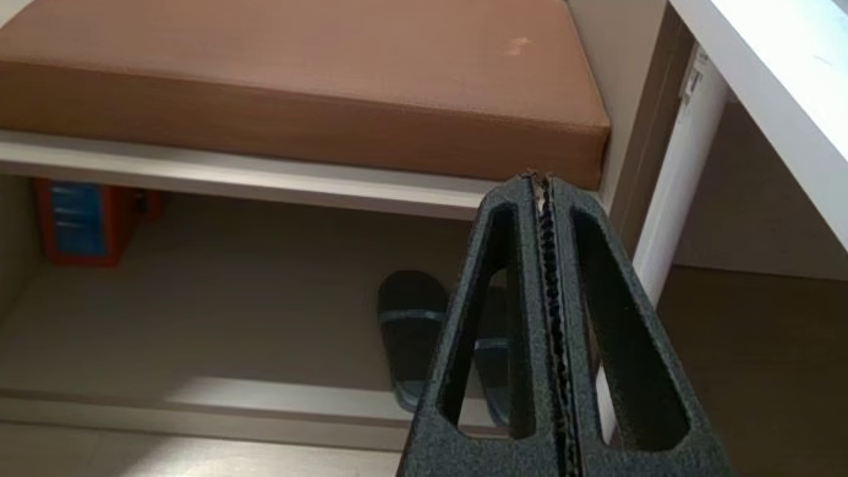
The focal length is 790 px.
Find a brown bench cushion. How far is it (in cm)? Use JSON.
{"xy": [193, 47], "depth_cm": 85.2}
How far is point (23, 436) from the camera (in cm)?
100.4
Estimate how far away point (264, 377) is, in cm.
105.9
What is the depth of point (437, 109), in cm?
82.7
